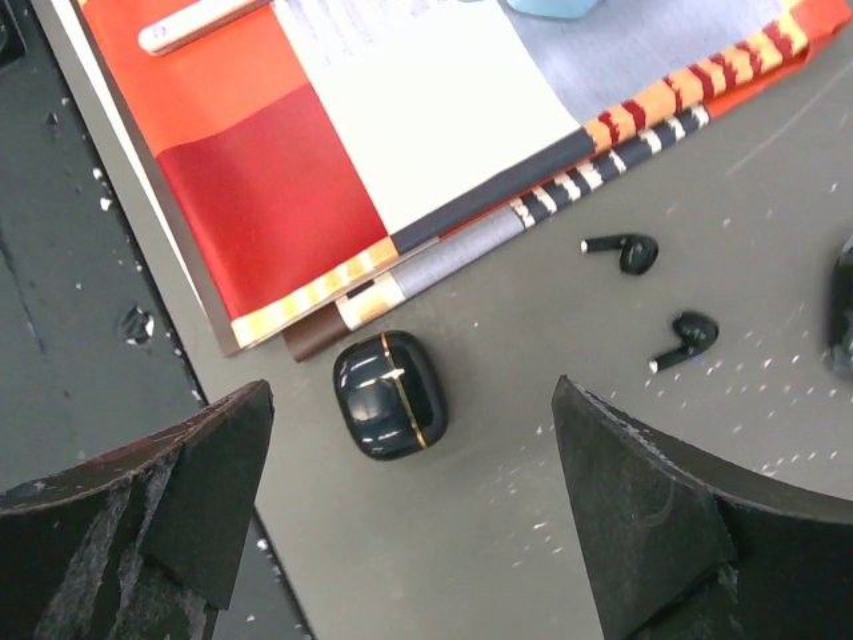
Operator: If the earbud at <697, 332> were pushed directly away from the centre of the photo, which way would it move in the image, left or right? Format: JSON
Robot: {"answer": "right"}
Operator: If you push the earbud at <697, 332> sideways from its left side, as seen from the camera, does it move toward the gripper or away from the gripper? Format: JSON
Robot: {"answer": "away from the gripper"}
